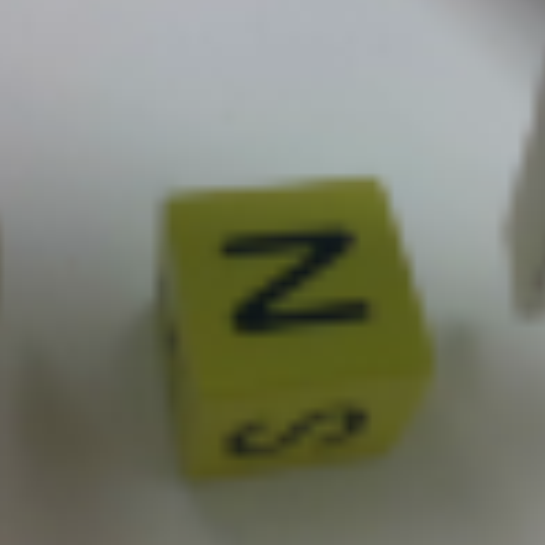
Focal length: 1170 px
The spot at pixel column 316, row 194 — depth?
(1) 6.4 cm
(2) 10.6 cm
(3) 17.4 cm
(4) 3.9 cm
3
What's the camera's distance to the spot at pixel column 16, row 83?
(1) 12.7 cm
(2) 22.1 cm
2
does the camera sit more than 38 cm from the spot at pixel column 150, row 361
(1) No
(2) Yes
1
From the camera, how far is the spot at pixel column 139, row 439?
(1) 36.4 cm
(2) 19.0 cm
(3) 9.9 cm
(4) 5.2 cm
2
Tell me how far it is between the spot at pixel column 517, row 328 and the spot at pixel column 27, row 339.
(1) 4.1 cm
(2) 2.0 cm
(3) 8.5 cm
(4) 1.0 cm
3
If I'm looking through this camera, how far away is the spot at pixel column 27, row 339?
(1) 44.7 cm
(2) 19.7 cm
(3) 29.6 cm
2
